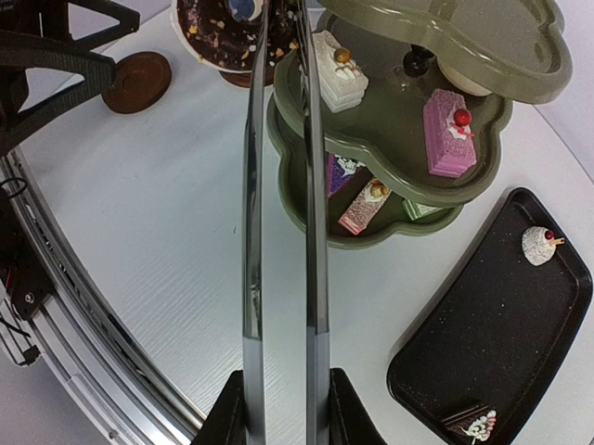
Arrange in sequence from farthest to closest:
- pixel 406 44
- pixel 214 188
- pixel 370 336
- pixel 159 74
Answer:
1. pixel 159 74
2. pixel 214 188
3. pixel 370 336
4. pixel 406 44

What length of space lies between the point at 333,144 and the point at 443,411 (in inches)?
13.58

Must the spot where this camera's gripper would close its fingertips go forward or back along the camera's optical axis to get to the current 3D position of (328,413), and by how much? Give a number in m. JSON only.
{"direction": "back", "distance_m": 0.023}

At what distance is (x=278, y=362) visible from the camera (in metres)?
0.329

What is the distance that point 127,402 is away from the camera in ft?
0.967

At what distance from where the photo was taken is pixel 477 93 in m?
0.253

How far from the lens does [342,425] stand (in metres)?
0.061

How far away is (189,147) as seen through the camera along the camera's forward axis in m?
0.382

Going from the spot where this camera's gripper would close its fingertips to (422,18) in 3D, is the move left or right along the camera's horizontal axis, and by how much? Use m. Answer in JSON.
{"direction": "right", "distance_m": 0.065}

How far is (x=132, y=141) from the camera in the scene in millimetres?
380

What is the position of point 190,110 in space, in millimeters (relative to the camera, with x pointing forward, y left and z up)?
(394, 133, 150)

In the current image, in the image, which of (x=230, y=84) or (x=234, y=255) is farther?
(x=230, y=84)

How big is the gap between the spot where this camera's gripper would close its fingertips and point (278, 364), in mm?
258

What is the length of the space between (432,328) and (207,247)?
28.4 centimetres

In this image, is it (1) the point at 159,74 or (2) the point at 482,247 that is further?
(1) the point at 159,74

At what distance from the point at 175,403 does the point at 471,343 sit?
367mm

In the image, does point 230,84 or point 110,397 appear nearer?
point 110,397

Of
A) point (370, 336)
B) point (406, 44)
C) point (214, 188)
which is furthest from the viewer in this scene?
point (214, 188)

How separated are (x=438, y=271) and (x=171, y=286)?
319 mm

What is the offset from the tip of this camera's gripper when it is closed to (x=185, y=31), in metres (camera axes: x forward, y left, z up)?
(0.022, 0.045, 0.135)

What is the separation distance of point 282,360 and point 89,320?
23.6cm

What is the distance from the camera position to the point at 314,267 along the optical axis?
81 millimetres

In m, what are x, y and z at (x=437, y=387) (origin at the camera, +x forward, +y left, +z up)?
(0.328, -0.180, -0.201)

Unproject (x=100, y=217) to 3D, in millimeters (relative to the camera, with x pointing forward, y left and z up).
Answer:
(355, 239, 7)

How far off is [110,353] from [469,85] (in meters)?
0.472

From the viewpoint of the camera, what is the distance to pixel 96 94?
12.7cm

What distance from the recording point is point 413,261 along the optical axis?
1.192ft
